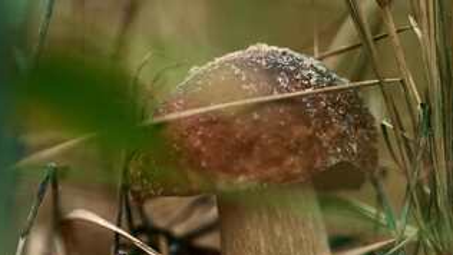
Q1. Work out how far the thin stick seen at (197, 112) is from the camera's viewpoint. Report lengths in meters. Tell me briefly.
A1. About 0.36 meters from the camera.

Q2. What's the length of the vector from the thin stick seen at (197, 112) to the mushroom seen at (265, 188) (meters)? Tell me briefly.
A2. Straight line: 0.05 meters.

Q3. The thin stick seen at (197, 112) length (meters)? Tell me briefly.
A3. Maybe 0.11 meters.

